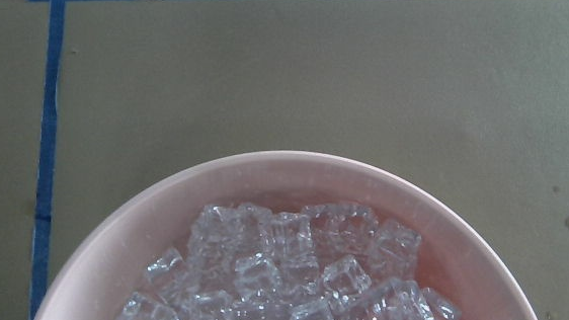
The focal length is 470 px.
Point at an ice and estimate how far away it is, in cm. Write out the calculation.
Position in the image: (346, 280)
Endpoints: (326, 295), (362, 268)
Apparent span = √((362 − 326)² + (295 − 268)²) = 45 px
True span ≈ 2.2 cm
Distance = focal length × true span ÷ apparent span = 470 × 2.2 ÷ 45 = 23.0 cm
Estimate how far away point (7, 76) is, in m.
0.29
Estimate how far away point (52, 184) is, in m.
0.28
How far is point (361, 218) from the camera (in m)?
0.23
